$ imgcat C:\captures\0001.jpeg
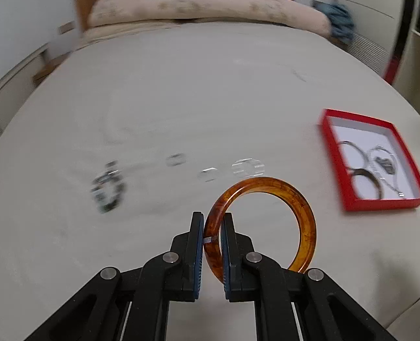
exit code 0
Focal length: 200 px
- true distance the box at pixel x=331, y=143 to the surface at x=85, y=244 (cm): 42.6
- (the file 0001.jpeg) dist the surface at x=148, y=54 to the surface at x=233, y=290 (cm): 80.9
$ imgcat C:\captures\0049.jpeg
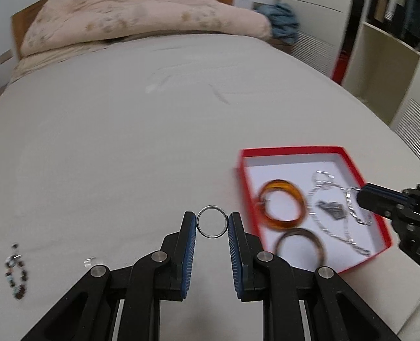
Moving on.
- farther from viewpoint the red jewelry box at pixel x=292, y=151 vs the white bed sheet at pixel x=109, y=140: white bed sheet
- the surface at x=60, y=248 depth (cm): 21.2
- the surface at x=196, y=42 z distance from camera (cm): 85.3
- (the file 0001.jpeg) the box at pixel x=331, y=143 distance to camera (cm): 30.7
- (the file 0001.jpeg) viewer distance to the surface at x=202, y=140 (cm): 34.0
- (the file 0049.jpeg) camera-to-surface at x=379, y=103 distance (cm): 115.3
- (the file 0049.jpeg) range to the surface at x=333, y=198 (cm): 28.5
